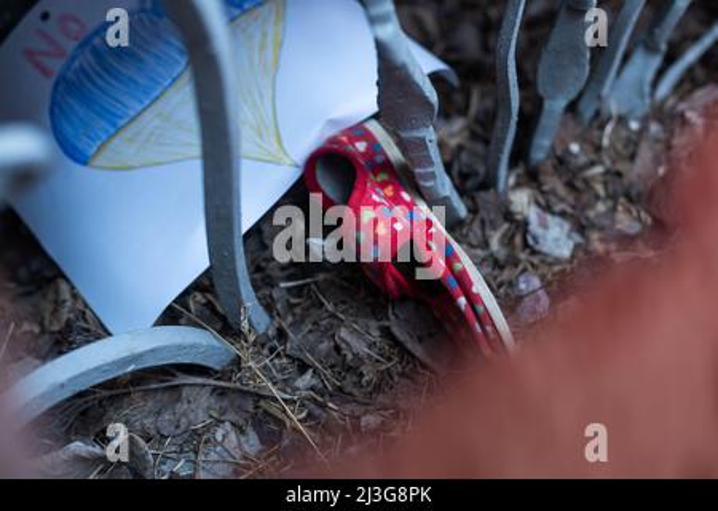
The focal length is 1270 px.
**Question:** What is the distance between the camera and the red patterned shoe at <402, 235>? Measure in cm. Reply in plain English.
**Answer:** The red patterned shoe at <402, 235> has a depth from the camera of 70.8 centimeters.

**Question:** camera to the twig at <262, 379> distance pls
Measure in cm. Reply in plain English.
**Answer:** The distance between the lens and the twig at <262, 379> is 71.8 centimeters.

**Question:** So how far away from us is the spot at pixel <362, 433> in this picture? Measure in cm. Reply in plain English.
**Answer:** The range from the camera to the spot at pixel <362, 433> is 70.3 centimeters.

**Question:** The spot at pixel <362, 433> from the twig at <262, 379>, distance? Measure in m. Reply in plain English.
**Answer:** The spot at pixel <362, 433> and the twig at <262, 379> are 0.065 meters apart.

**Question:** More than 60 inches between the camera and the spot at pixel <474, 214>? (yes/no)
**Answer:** No.

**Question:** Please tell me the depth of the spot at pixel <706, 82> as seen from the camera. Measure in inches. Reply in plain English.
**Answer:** The spot at pixel <706, 82> sits 34.2 inches from the camera.

